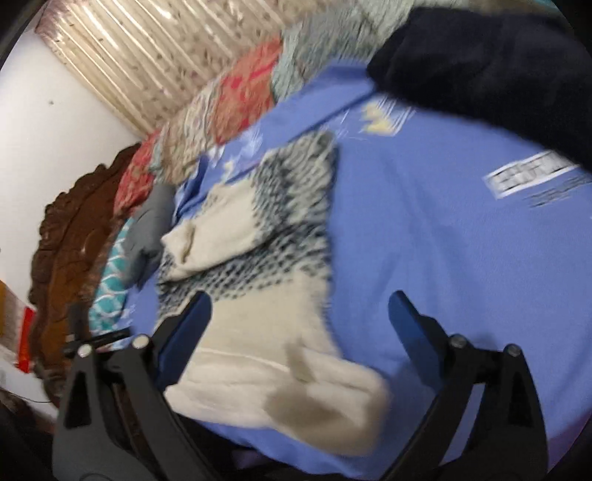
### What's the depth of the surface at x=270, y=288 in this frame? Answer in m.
From the viewpoint of this photo, the surface at x=270, y=288 is 0.247 metres away.

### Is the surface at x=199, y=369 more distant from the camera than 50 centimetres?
Nope

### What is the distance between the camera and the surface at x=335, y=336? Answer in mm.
Looking through the camera, the surface at x=335, y=336 is about 194 millimetres away.

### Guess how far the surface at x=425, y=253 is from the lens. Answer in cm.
From where the picture was taken, the surface at x=425, y=253 is about 17.9 centimetres away.

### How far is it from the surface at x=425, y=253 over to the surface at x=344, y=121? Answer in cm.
The distance from the surface at x=425, y=253 to the surface at x=344, y=121 is 31.5 centimetres.

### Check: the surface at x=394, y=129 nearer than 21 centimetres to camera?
Nope

